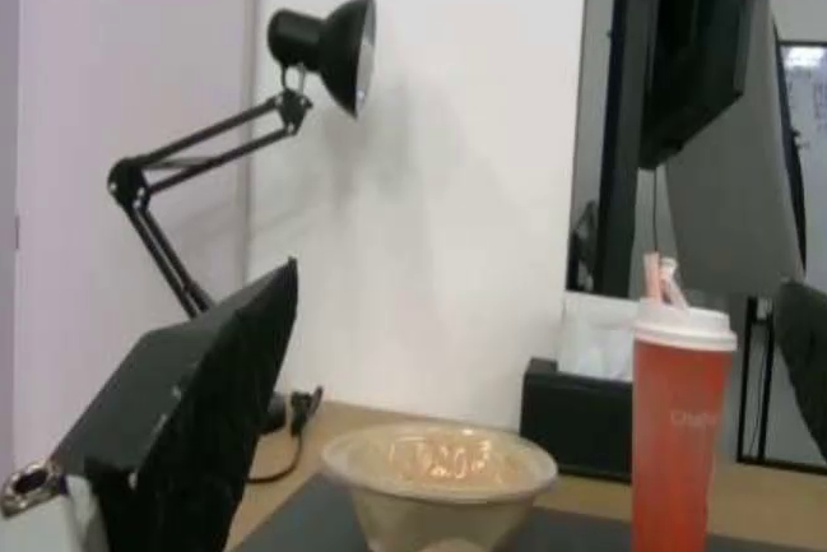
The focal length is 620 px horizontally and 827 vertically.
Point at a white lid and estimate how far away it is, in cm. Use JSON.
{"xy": [692, 329], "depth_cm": 48.6}
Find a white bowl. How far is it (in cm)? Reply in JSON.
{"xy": [442, 492], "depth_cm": 50.8}
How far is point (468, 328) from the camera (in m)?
0.987
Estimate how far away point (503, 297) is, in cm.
97.7
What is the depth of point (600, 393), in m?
0.799
